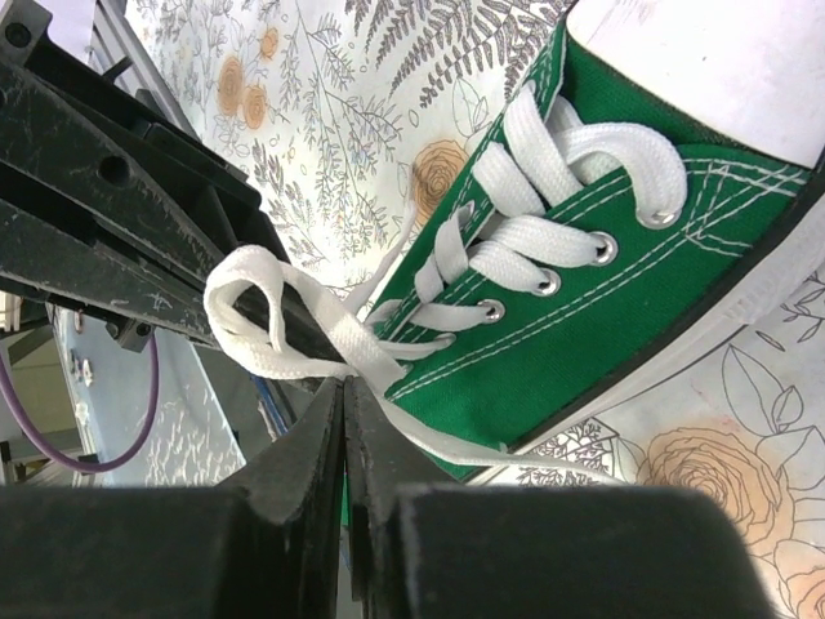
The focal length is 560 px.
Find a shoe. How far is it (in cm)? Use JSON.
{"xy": [674, 174], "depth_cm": 12.5}
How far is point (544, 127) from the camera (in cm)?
14.1
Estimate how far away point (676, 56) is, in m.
0.124
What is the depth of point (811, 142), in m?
0.114
